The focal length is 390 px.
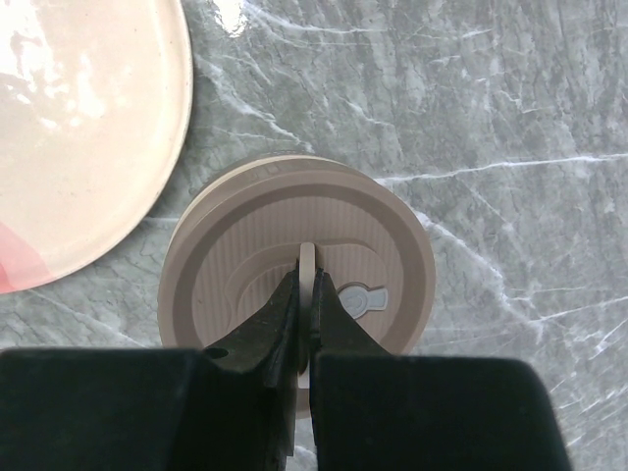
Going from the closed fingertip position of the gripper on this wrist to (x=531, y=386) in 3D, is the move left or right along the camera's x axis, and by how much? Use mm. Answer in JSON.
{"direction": "right", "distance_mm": 23}

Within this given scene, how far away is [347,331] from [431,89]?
0.17 meters

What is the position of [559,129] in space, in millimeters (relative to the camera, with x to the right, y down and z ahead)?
(148, -65, 236)

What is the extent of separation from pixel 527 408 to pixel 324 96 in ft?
0.62

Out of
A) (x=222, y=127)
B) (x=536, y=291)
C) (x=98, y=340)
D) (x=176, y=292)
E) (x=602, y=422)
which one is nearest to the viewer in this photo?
(x=176, y=292)

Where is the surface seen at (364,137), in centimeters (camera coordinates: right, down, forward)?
(2.4, -5.2, 21.2)

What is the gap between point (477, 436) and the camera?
0.03 meters

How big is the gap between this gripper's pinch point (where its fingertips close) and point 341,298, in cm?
2.0

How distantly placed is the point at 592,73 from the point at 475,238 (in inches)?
4.72

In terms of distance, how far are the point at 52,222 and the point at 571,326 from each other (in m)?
0.35

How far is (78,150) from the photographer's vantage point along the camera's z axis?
0.577 feet

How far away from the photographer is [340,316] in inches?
3.87

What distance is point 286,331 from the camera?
0.09m

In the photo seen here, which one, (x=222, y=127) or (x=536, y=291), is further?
(x=536, y=291)

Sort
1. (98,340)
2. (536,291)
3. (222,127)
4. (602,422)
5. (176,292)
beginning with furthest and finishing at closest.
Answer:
(602,422) → (536,291) → (98,340) → (222,127) → (176,292)

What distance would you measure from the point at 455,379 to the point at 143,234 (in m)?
0.20

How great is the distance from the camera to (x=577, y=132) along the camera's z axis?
24.0 centimetres

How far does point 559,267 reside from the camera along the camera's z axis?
0.27 metres

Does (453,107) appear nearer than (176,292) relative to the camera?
No

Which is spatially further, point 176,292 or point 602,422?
point 602,422

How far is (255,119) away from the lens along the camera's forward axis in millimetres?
196

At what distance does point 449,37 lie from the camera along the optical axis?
0.671 ft

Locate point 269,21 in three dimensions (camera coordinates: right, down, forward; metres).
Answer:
(-0.025, -0.102, 0.184)

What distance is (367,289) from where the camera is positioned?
163 mm

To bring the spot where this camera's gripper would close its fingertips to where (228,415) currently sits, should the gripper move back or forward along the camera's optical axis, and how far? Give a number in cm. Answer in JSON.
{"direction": "back", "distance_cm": 10.2}

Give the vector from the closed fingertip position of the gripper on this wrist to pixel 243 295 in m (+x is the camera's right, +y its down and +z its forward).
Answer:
(-0.026, 0.007, 0.005)

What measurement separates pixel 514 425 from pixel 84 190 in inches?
7.91
